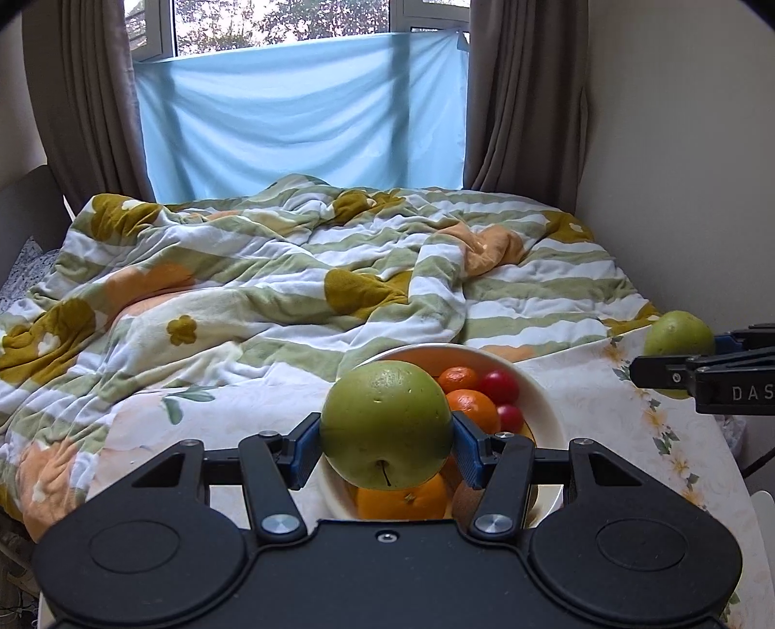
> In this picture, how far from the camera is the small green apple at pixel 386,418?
11.8 cm
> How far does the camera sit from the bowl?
32.5 cm
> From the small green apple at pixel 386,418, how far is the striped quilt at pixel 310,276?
62.4 cm
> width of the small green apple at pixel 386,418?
4.7 cm
